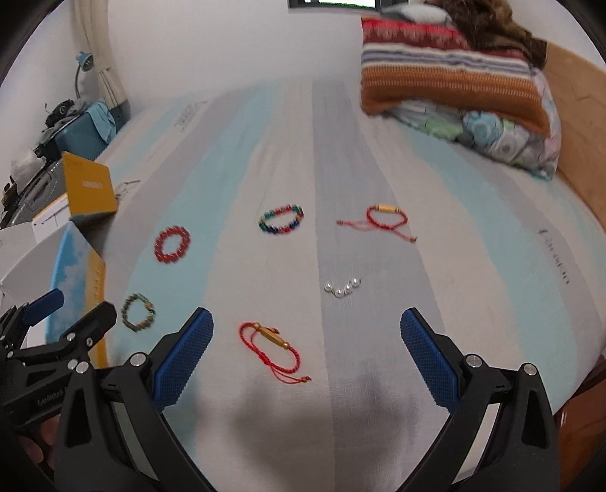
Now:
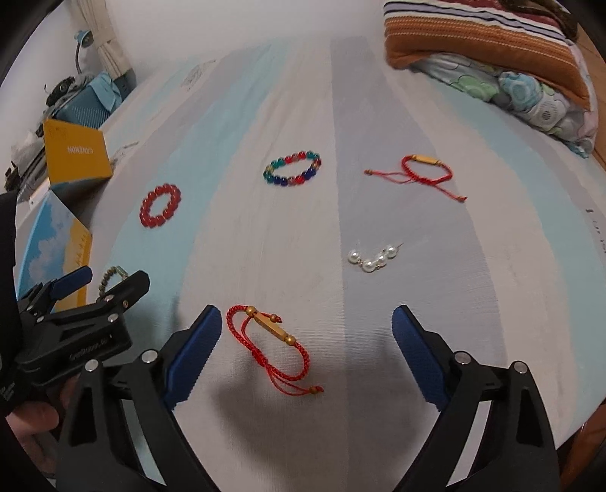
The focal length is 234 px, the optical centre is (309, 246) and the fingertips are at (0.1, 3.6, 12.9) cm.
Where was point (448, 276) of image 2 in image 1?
[400, 299]
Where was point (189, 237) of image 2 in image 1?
[202, 272]
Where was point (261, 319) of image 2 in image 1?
[265, 331]
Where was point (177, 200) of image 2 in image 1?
[187, 241]
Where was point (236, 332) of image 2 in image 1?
[245, 341]
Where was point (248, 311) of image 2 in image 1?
[255, 326]
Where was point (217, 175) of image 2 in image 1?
[220, 221]
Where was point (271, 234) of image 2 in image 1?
[267, 271]
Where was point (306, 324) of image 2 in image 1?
[296, 334]
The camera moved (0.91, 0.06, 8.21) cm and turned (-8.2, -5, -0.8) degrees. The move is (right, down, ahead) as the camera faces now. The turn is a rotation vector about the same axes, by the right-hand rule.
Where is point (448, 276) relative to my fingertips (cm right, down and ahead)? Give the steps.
Same point in image 1: (400, 299)
Lens distortion: too large to triangulate
Depth ≈ 18.1 cm
Right of the camera ≈ 12.4 cm
Down from the camera ≈ 2.6 cm
Offset = (right, down, depth) - fingertips = (12.4, 2.6, 18.1) - (0.1, 3.6, 12.9) = (12.3, -1.0, 5.2) cm
Between the fingers? no
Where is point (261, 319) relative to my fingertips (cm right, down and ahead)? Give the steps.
Same point in image 1: (265, 331)
Lens distortion: too large to triangulate
Depth ≈ 16.9 cm
Right of the camera ≈ -3.6 cm
Down from the camera ≈ 5.5 cm
Offset = (right, down, depth) - fingertips = (-3.6, 5.5, 16.9) - (0.1, 3.6, 12.9) = (-3.7, 1.9, 4.0) cm
Between the fingers? no
